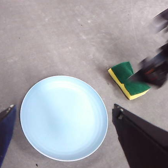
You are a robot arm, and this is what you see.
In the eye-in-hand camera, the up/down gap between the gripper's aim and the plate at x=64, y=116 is 16.9 cm down.
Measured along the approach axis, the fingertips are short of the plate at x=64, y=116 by 24.5 cm.
